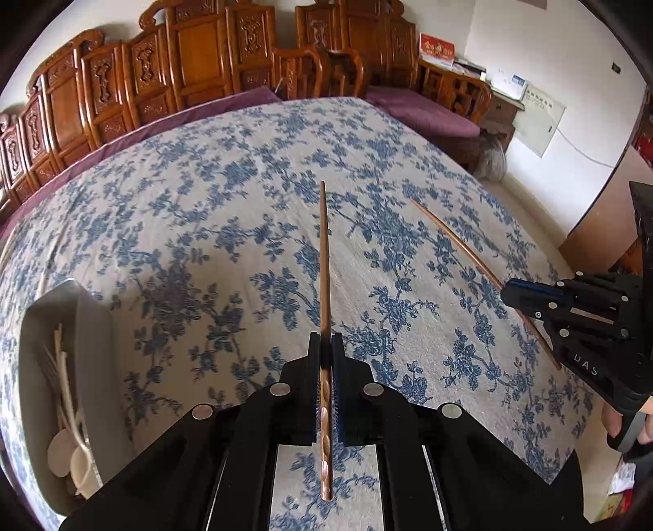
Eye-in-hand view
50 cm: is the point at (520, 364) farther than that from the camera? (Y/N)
N
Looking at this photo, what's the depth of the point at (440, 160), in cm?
37.0 cm
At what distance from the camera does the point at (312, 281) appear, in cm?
21.9 cm
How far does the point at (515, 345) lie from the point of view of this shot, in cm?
19.2 cm
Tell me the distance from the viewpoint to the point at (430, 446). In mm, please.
61 mm
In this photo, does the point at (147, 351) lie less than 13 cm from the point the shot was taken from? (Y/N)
N
